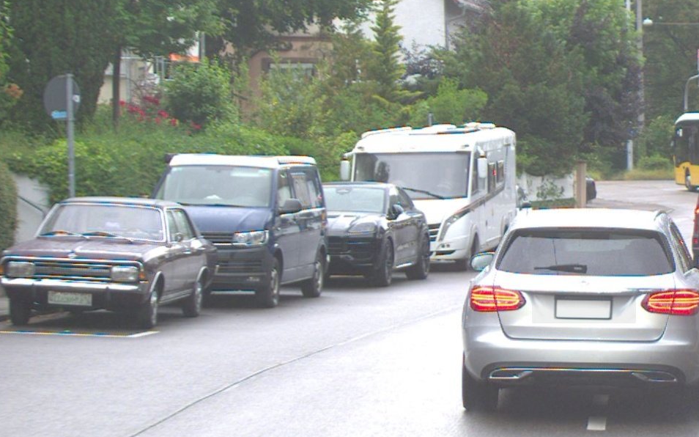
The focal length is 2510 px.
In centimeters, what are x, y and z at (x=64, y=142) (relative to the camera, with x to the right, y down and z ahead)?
(-456, -121, 4048)

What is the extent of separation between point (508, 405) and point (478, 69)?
60.4 metres

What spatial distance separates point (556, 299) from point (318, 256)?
17.9 metres

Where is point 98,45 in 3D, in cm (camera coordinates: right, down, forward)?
(-402, -275, 4038)

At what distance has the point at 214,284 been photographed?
2990cm

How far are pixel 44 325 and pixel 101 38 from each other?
515 inches

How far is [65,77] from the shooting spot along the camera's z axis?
4044cm

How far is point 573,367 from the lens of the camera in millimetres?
16466

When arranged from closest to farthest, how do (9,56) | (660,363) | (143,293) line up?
(660,363) → (143,293) → (9,56)

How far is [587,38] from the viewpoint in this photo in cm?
7775

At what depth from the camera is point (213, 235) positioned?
98.9ft

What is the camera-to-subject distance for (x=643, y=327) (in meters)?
16.4

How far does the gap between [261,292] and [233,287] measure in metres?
0.64

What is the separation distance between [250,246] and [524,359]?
1624 centimetres

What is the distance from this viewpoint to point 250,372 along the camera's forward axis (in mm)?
21985

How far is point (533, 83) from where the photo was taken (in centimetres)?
7315

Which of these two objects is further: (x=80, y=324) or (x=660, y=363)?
(x=80, y=324)

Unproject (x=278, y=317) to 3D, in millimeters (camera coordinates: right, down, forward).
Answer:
(-884, 1224, 31419)

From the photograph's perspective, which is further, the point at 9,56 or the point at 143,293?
the point at 9,56

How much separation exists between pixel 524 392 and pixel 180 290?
39.4 ft

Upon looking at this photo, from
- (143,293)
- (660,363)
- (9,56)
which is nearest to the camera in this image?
(660,363)

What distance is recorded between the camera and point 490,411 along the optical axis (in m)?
17.1
